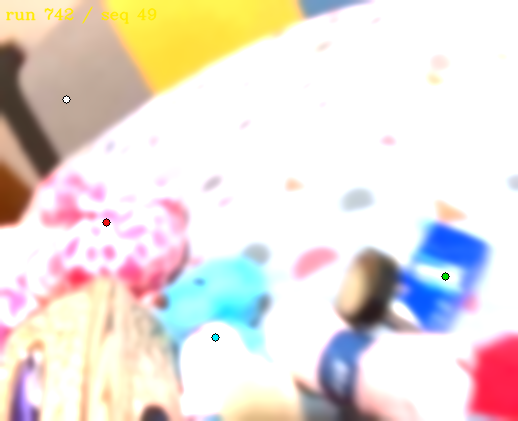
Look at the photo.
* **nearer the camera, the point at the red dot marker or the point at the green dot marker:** the point at the green dot marker
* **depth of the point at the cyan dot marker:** 222 mm
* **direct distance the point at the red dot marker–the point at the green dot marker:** 252 mm
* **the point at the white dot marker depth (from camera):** 897 mm
